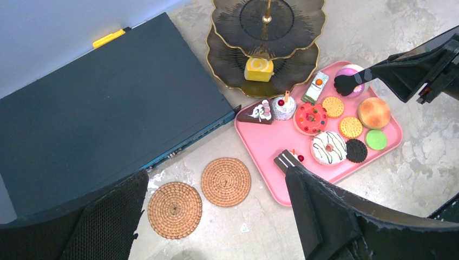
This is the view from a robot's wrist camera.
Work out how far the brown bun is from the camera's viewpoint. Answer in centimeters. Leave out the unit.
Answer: 46.2
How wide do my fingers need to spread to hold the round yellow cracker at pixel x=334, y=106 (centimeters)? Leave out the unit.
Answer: 3.9
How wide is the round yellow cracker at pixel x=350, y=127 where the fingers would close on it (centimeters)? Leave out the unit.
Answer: 4.9
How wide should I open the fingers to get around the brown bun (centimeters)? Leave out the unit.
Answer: 6.3
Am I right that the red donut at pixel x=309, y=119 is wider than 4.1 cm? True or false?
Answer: true
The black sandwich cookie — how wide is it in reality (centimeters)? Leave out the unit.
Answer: 4.1
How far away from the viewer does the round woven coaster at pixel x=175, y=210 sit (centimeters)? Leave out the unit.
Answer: 45.4
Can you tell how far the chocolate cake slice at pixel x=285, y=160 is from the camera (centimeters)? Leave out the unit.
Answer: 45.1
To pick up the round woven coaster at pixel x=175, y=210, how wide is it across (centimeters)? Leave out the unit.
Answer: 10.6
